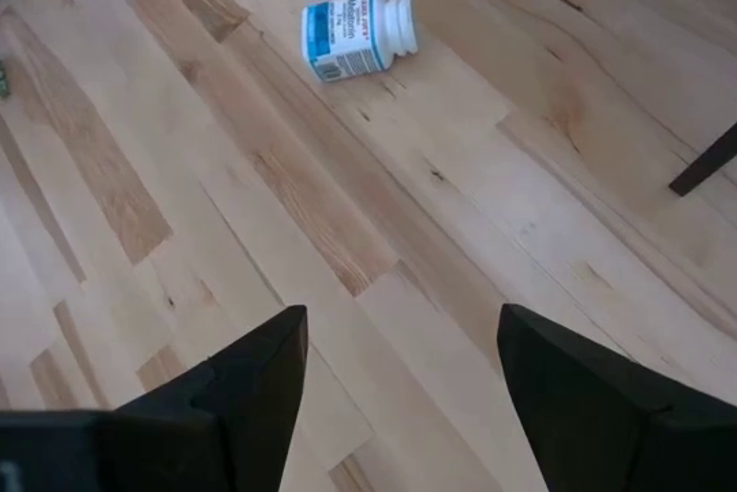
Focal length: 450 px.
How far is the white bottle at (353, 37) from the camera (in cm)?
33.2
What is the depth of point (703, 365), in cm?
25.3
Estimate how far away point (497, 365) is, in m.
0.284
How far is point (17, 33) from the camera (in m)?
0.488
